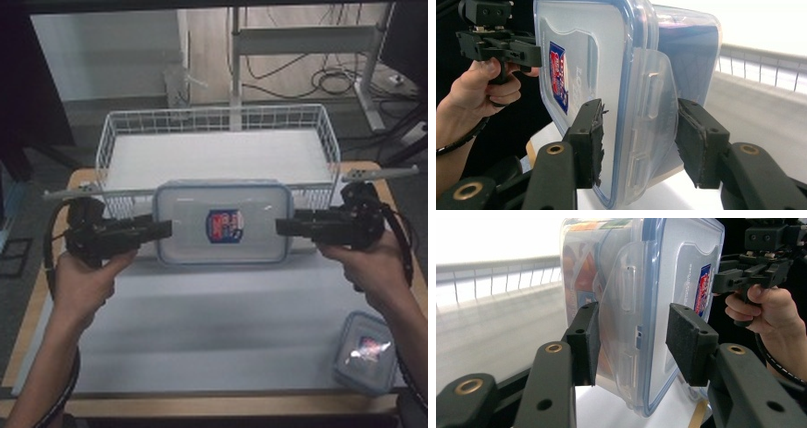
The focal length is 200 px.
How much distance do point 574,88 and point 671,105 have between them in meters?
0.108

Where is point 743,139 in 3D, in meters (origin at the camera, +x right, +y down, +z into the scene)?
(0.181, 0.052, 0.297)

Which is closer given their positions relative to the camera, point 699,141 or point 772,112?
point 699,141

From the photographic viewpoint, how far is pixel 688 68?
10.7 centimetres

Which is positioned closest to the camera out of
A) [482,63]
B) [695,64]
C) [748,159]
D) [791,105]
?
[748,159]

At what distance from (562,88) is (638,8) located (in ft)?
0.485

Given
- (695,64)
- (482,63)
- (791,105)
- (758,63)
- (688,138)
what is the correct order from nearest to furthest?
1. (688,138)
2. (695,64)
3. (482,63)
4. (791,105)
5. (758,63)

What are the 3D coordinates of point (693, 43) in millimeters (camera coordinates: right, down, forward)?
(36, -31, 99)

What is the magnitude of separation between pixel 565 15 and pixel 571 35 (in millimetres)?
18

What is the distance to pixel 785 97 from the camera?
1.033 ft

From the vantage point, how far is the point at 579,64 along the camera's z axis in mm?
164

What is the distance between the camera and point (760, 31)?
0.407m

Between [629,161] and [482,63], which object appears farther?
[482,63]

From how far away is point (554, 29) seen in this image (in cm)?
19.9

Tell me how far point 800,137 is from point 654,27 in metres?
0.301

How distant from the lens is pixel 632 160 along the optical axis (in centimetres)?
9.9

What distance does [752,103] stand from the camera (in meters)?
0.332

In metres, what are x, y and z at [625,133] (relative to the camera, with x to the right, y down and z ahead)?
(0.002, 0.013, 0.093)

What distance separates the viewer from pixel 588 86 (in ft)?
0.502

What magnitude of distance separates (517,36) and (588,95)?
7.33 inches

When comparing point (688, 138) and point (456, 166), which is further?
point (456, 166)

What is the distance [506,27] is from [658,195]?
1.114 ft

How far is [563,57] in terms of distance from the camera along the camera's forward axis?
190mm
